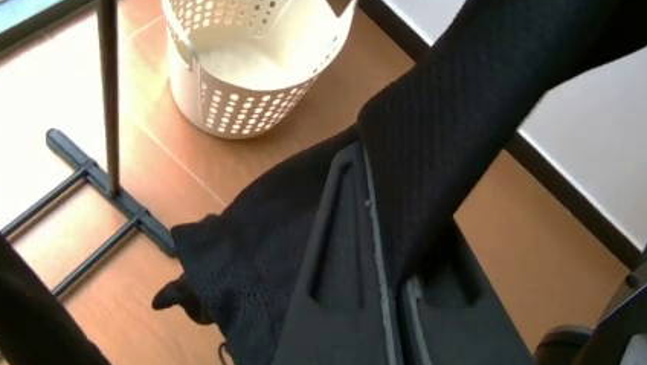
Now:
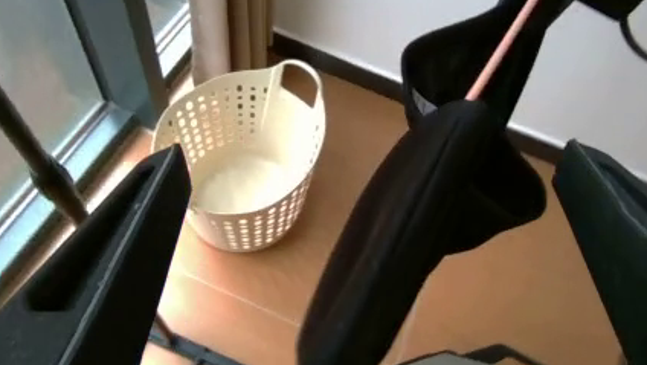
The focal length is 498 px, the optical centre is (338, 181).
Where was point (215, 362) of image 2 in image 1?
[152, 228]
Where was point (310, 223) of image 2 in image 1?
[286, 132]
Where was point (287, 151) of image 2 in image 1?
[291, 56]
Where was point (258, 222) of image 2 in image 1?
[248, 104]
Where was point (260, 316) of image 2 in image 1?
[210, 202]
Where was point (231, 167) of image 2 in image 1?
[228, 49]
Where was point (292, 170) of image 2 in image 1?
[289, 75]
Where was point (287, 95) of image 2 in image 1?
out of view
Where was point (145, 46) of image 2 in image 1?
out of view
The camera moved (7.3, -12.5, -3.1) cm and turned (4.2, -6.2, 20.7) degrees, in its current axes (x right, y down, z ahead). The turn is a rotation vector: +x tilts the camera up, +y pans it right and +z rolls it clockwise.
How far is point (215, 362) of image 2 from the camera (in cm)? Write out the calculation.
In image 1: (152, 228)
Lens distortion: small
Corrected for the turn = (152, 228) rotated by (-4.2, 6.2, -20.7) degrees = (242, 315)
Shift in y = 315 − 362 = -47 px
Pixels from centre = 315 − 181 = 134 px
Depth = (focal length × move down − pixels from centre × move ahead) ÷ shift = (498 × (-12.5) − 134 × (-3.1)) ÷ (-47) = (-6225 − (-415.4)) ÷ (-47) = -5809.6 ÷ (-47) = 123.6 cm
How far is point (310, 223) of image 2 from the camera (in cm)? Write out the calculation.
In image 1: (286, 132)
Lens distortion: small
Corrected for the turn = (286, 132) rotated by (-4.2, 6.2, -20.7) degrees = (332, 180)
Shift in y = 180 − 223 = -43 px
Pixels from centre = 180 − 181 = -1 px
Depth = (focal length × move down − pixels from centre × move ahead) ÷ shift = (498 × (-12.5) − (-1) × (-3.1)) ÷ (-43) = (-6225 − 3.1) ÷ (-43) = -6228.1 ÷ (-43) = 144.8 cm
